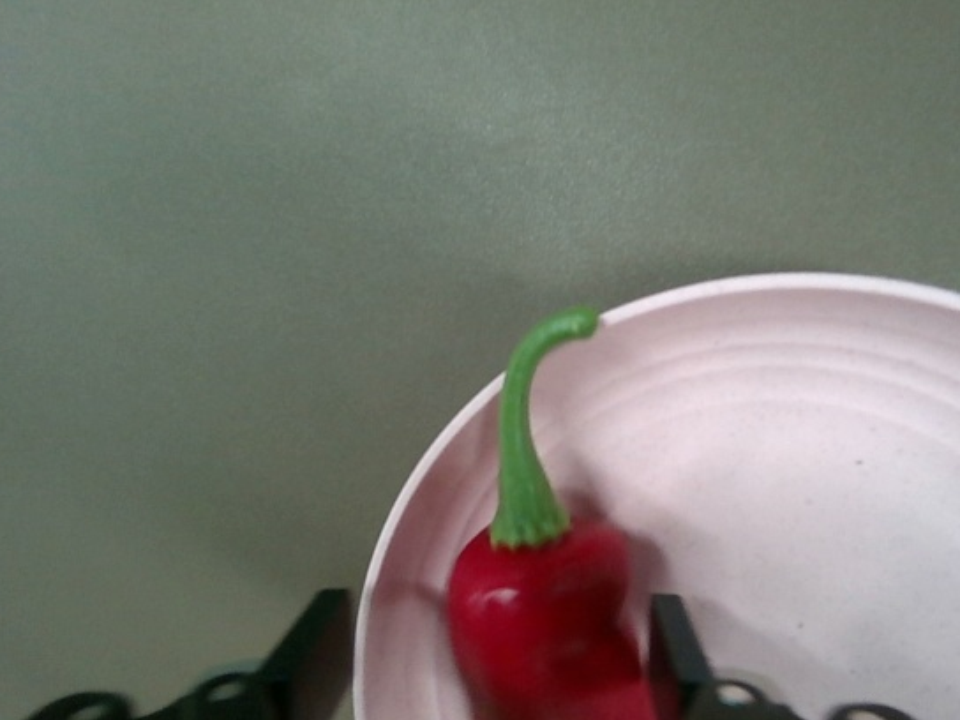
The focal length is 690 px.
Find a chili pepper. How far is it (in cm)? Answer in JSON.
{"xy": [547, 636], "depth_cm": 14.1}
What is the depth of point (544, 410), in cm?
16.3
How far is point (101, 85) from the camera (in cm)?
20.7
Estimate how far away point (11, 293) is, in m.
0.222
